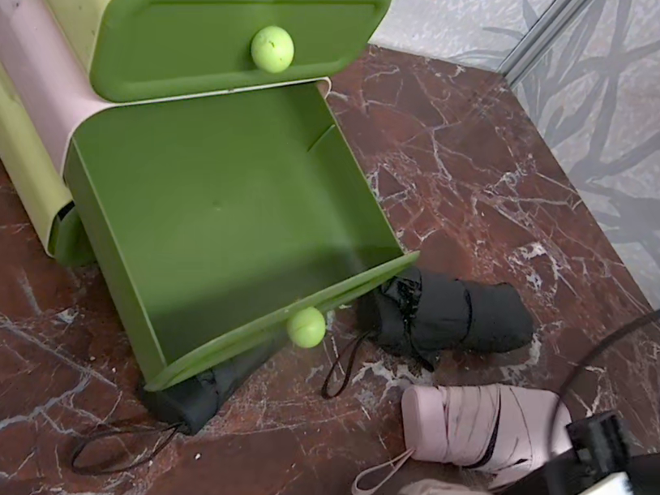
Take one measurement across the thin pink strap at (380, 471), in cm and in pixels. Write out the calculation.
Actual span ≈ 5.8 cm
Edge pixels: (352, 493), (411, 449)
Apparent span = √((411 - 352)² + (493 - 449)²) = 74 px
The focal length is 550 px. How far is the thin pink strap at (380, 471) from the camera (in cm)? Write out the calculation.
Distance from the camera = focal length · actual span / apparent span = 550 · 5.8 / 74 = 43.1 cm
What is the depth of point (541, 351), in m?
0.58
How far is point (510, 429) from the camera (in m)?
0.45
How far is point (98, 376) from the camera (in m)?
0.36
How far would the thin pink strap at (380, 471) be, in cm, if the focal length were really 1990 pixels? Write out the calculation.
Distance from the camera = focal length · actual span / apparent span = 1990 · 5.8 / 74 = 156.0 cm
